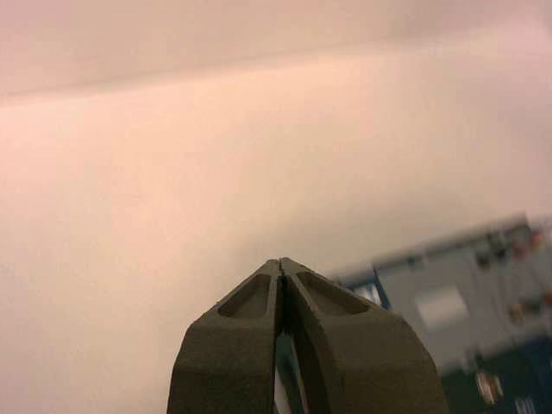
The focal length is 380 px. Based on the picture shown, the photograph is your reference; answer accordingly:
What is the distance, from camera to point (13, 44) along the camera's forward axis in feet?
1.445

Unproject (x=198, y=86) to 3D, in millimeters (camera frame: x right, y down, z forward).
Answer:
(-118, -183, 564)

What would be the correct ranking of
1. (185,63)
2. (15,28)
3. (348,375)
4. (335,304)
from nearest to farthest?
(348,375), (335,304), (15,28), (185,63)

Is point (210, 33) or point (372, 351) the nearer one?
point (372, 351)

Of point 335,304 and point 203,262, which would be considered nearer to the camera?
point 335,304

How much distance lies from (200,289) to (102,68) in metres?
0.333

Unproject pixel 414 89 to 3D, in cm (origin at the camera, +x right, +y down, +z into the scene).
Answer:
(23.3, -19.9, 64.3)

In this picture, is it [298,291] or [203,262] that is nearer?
[298,291]

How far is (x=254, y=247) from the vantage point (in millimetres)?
448

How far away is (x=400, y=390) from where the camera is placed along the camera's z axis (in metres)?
0.070

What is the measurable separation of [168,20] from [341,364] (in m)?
0.505

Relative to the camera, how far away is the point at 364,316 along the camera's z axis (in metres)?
0.087

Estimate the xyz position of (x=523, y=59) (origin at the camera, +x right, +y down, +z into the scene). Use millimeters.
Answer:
(453, -270, 706)

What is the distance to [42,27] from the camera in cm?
43.5

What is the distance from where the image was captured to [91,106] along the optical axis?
20.84 inches

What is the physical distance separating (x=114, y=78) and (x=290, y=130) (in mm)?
263

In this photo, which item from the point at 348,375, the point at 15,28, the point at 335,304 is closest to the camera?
the point at 348,375

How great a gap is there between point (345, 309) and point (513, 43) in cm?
80.3

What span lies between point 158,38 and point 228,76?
0.119 metres

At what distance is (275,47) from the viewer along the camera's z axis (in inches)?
21.67

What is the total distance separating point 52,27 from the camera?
43.8 centimetres

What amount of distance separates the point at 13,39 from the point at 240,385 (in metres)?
0.538

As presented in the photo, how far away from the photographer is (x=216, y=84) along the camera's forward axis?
0.570 m
